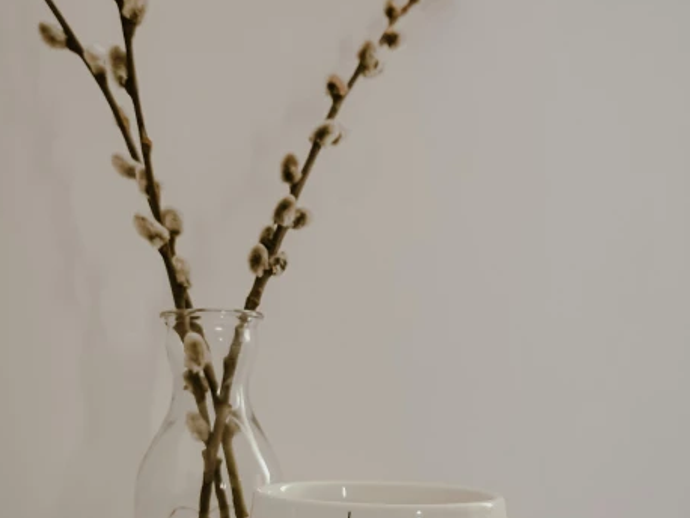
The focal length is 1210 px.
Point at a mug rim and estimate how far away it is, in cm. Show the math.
Position in the image: (374, 488)
Opposite edges: (256, 491), (500, 497)
Apparent span = sqrt((500 - 256)^2 + (497 - 491)^2) = 244 px
Real span ≈ 9.0 cm
Distance from the camera = focal length * real span / apparent span = 1210 * 9.0 / 244 = 44.6 cm
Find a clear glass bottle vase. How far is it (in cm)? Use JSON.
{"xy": [198, 517], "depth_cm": 48.9}
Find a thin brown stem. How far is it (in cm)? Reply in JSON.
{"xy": [234, 363], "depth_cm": 49.2}
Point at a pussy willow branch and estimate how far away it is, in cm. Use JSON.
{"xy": [157, 211], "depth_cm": 50.1}
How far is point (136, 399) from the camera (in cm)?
57.9
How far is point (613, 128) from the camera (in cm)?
65.0
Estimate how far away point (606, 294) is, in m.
0.64
